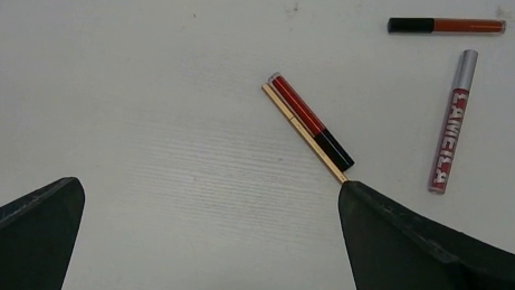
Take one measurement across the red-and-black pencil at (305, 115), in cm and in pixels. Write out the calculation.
Real size ≈ 10.3 cm
Opposite edges: (272, 75), (348, 167)
Size in pixels = √((348 − 272)² + (167 − 75)²) = 119 px
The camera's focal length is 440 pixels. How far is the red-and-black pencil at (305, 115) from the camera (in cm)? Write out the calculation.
Depth = focal length × real size ÷ size in pixels = 440 × 10.3 ÷ 119 = 38.1 cm
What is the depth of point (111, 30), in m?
0.410
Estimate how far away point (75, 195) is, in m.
0.146
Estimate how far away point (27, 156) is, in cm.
38.4
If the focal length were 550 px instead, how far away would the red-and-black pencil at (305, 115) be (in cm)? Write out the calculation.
Depth = focal length × real size ÷ size in pixels = 550 × 10.3 ÷ 119 = 47.6 cm
